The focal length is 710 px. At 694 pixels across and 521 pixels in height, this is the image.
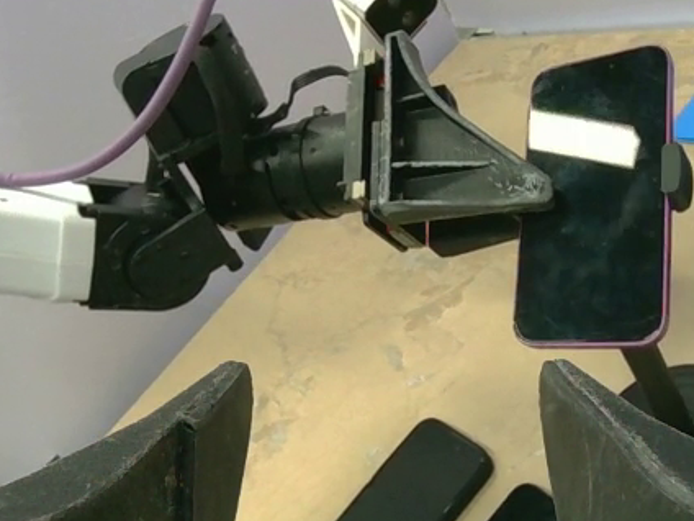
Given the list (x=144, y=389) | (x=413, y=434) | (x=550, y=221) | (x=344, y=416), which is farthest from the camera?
(x=144, y=389)

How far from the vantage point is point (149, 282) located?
1.305ft

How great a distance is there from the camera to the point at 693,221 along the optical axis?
520mm

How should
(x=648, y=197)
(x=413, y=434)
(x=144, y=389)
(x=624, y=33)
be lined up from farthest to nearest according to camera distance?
(x=144, y=389) > (x=624, y=33) > (x=413, y=434) > (x=648, y=197)

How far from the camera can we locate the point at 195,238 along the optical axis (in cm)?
39.9

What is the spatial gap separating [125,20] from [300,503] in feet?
1.653

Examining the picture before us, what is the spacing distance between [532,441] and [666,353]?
0.107 meters

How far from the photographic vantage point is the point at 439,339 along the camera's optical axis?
23.07 inches

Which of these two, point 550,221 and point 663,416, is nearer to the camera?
point 550,221

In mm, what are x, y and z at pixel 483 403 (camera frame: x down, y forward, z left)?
(106, 514, -101)

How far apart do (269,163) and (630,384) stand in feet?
0.873

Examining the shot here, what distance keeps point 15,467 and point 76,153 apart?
1.090ft

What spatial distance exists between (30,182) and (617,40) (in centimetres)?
60.9

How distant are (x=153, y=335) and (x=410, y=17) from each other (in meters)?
0.522

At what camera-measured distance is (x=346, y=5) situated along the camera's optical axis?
40.2cm

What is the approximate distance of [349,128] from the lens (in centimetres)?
36.7

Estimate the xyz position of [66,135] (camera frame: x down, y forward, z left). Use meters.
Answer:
(-0.122, 0.727, 0.274)

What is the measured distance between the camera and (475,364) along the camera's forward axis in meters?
0.544

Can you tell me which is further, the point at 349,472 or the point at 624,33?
the point at 624,33

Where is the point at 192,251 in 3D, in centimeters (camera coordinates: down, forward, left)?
(-0.4, 40.2, 8.5)

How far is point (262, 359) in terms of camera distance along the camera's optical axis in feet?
2.314

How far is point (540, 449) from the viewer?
0.461m

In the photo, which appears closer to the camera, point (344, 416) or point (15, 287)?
point (15, 287)
